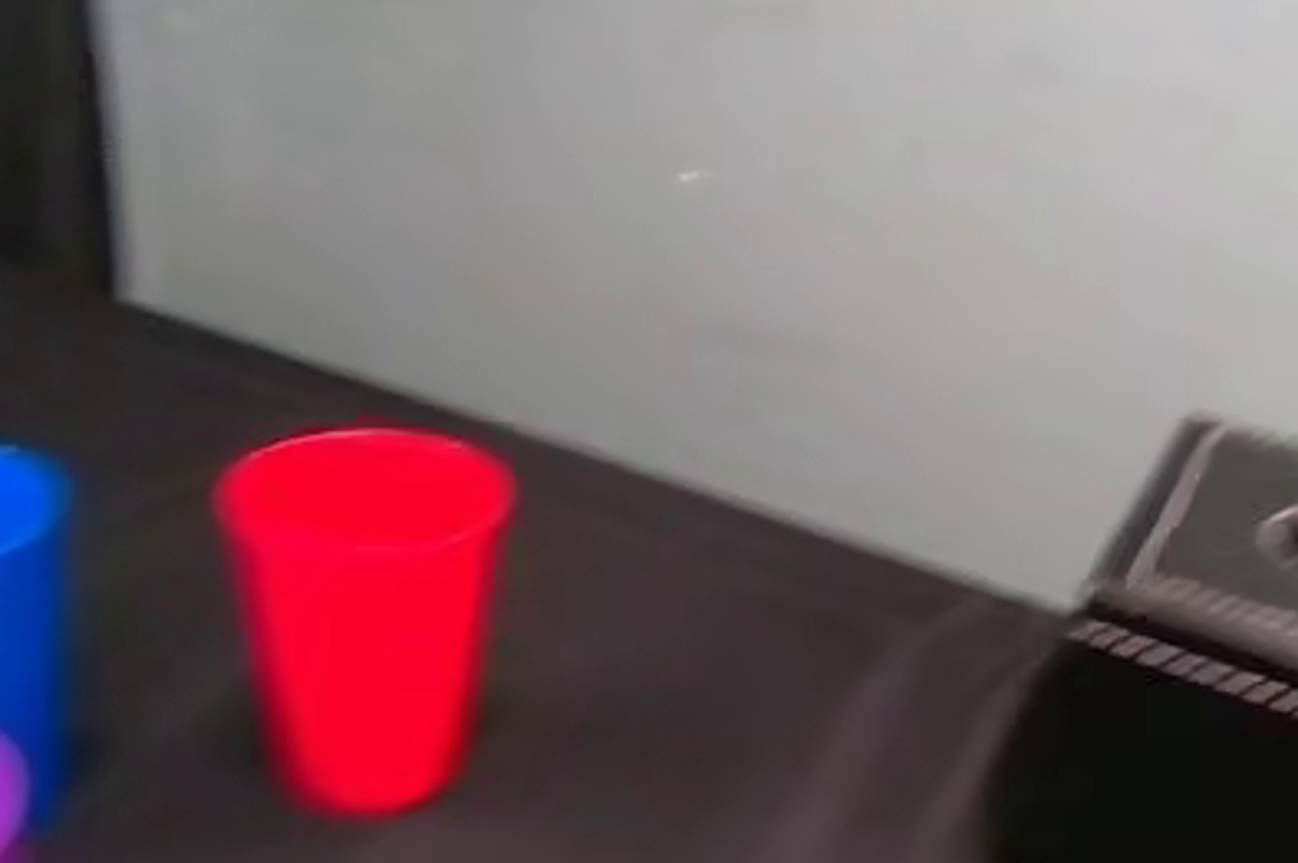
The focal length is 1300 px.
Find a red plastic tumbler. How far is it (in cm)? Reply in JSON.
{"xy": [383, 647], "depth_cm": 29.2}
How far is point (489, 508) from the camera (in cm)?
31.3
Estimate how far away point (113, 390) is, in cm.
52.9
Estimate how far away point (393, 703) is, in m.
0.304
